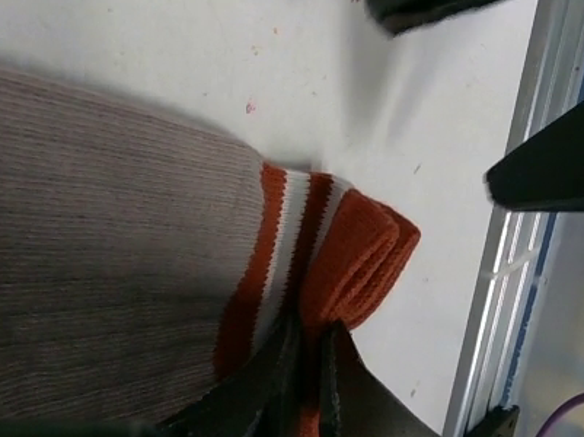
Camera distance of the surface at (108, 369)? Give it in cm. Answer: 11.2 centimetres
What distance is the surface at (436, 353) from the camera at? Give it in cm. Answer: 24.7 centimetres
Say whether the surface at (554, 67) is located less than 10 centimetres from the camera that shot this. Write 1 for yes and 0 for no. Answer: 0
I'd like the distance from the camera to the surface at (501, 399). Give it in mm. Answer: 341 millimetres
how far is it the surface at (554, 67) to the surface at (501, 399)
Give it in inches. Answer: 7.9 inches
